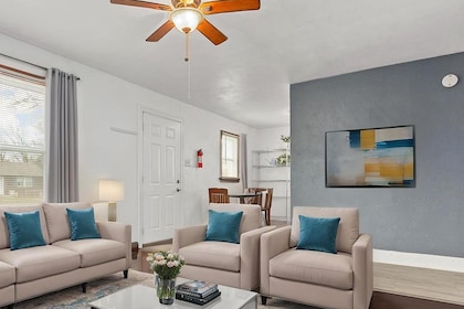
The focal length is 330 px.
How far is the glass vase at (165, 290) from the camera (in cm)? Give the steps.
Edges: (165, 277), (165, 304)
Actual span ≈ 16.7 cm
Span in the image = 304 - 277 = 27 px
Depth = focal length * actual span / span in the image = 330 * 16.7 / 27 = 204.1 cm
